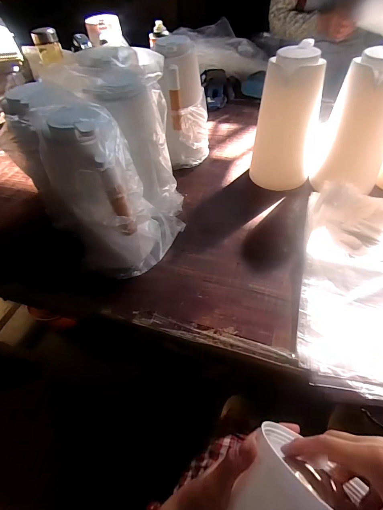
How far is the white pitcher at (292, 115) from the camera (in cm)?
58.5
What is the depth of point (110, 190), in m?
0.394
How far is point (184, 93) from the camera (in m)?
0.604
